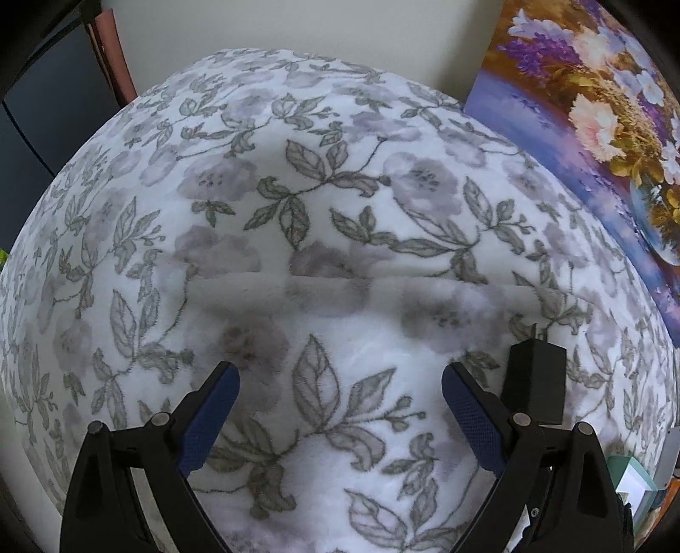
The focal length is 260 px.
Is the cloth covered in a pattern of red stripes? No, the cloth has a pattern of grey flowers and leaves rather than red stripes.
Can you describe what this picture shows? A two-fingered gripper is held over a pale cloth with grey flowers and leaves, with a small black block near its right finger and a colourful floral picture at the upper right.
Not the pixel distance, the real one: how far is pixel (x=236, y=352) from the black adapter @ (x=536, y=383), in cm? 17.0 cm
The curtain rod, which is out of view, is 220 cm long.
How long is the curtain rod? The curtain rod is 220 cm long.
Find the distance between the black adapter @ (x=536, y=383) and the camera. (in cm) 10.8 cm
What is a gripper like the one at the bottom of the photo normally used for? It is normally used for grasping and picking up objects.
